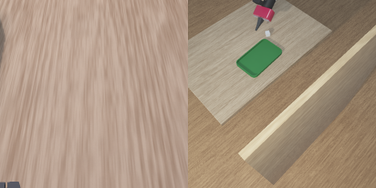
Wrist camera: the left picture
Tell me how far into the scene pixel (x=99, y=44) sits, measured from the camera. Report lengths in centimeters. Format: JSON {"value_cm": 29.8}
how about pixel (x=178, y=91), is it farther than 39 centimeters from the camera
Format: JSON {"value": false}
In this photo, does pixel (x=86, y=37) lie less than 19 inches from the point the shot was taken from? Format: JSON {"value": true}
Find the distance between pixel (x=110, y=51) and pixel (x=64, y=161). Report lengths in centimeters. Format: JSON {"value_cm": 10.5}
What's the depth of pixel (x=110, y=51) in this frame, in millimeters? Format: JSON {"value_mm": 290}
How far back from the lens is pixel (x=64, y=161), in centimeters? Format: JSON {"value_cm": 22.4}
